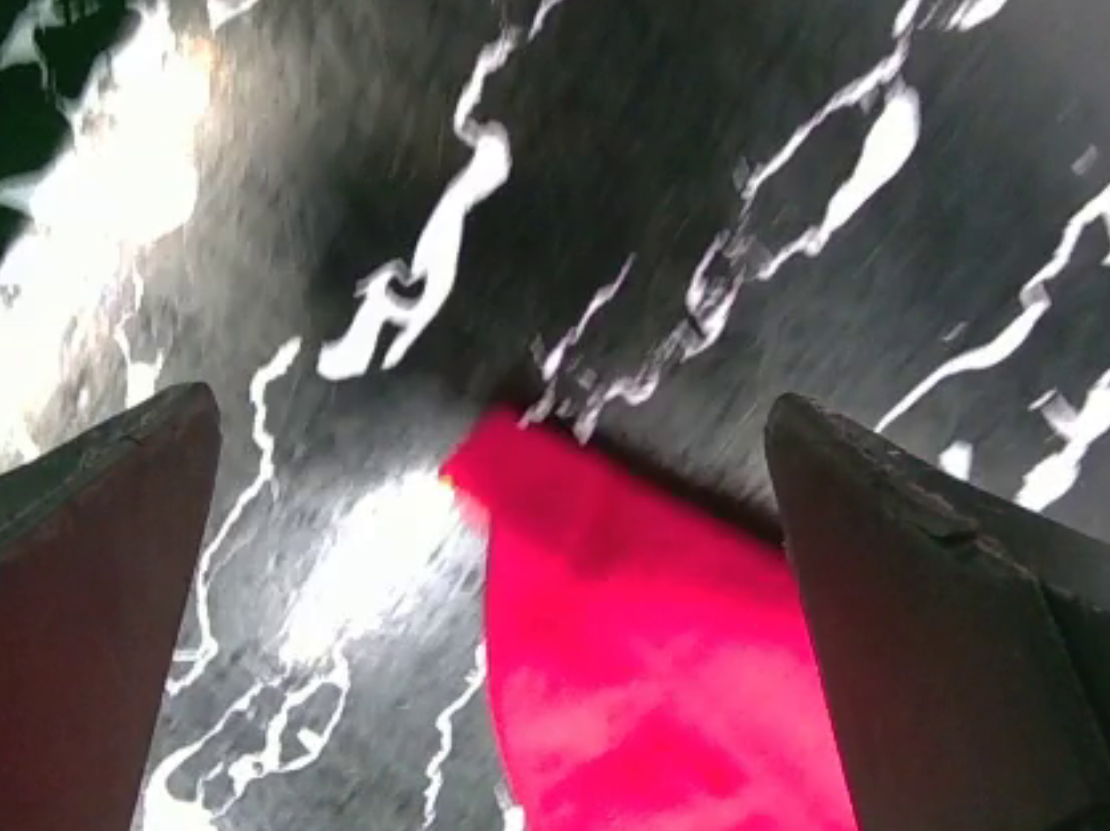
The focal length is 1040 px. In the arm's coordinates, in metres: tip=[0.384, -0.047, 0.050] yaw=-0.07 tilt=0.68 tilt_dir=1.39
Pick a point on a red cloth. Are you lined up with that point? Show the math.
Red cloth: pixel (665, 734)
Where the gripper would land, going straight down: (475, 358)
Offset right in the picture ≈ 0.034 m
Offset up in the picture ≈ -0.067 m
Picture right, in the arm's axes = (cos(yaw), sin(yaw)) = (cos(-0.07), sin(-0.07)) = (0.998, -0.070)
Picture up, in the arm's axes = (-sin(yaw), cos(yaw)) = (0.070, 0.998)
Move = offset right × picture right + offset up × picture up = 0.034 × (0.998, -0.070) + (-0.067) × (0.070, 0.998) = (0.029, -0.069) m
Goal = tip + move = (0.384, -0.047) + (0.029, -0.069) = (0.413, -0.116) m
Length of the move = √(0.029² + (-0.069)²) = 0.075 m
Lined up (within 0.02 m)? 0.075 ≥ 0.02, so no
